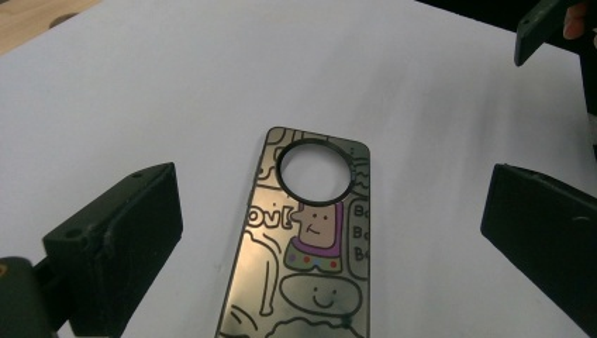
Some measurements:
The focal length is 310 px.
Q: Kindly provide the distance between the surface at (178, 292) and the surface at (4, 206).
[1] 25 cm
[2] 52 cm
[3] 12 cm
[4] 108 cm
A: [3]
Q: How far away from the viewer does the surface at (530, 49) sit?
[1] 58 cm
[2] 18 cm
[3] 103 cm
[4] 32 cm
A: [2]
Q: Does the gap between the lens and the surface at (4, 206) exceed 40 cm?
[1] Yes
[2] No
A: [2]
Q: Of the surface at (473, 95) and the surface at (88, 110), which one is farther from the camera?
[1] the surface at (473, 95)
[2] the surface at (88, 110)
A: [1]
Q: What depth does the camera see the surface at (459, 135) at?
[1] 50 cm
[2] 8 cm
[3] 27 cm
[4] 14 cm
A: [3]
